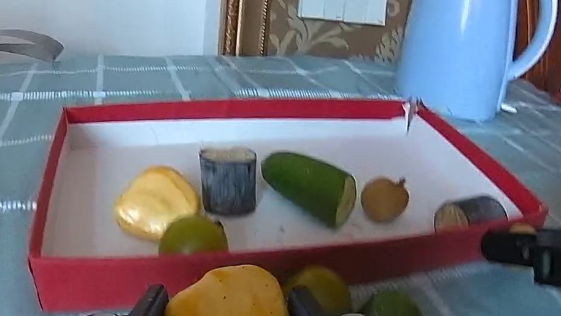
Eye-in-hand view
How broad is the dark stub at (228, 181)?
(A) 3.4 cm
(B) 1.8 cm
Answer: A
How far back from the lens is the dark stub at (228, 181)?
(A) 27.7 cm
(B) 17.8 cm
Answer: A
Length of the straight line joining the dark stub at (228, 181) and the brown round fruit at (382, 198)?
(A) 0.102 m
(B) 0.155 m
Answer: A
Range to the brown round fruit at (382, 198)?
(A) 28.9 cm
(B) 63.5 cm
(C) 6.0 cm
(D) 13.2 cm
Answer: A
